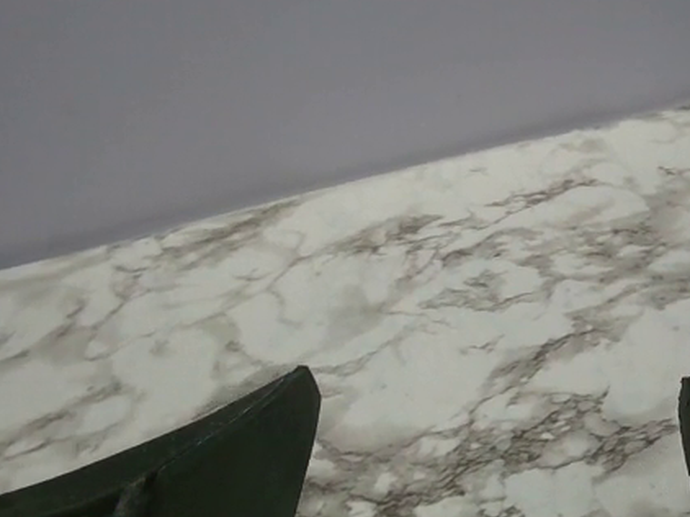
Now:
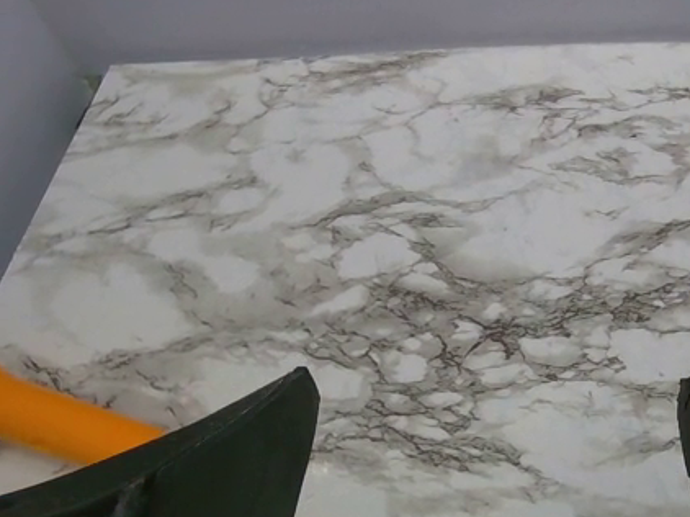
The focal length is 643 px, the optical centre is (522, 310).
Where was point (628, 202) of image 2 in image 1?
[502, 329]
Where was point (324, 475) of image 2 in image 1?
out of view
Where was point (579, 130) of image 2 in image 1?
[443, 259]
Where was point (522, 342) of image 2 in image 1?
[417, 512]
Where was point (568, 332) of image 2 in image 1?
[462, 490]
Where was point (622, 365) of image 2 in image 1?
[520, 514]
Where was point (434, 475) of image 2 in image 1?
out of view
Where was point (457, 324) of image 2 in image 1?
[349, 507]
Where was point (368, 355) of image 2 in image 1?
out of view
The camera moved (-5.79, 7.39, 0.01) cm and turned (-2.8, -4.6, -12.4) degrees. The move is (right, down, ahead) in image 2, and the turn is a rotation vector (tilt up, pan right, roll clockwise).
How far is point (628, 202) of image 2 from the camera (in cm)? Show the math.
Same point in image 1: (502, 329)
Lens distortion: small
With the camera's turn undone = (502, 329) rotated by (2.8, 4.6, 12.4) degrees = (553, 299)
Disparity in y = 299 - 202 = 97 px
Pixels from centre = 299 - 310 = -11 px
Depth = (focal length · move down - pixels from centre · move ahead) / disparity = (643 · 7.39 - (-11) · 0.01) / 97 = (4751.77 - (-0.11)) / 97 = 4751.88 / 97 = 49.0 cm
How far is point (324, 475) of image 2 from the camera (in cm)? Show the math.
Same point in image 1: out of view, so can't triangulate
Depth by eye ≈ 36.7 cm
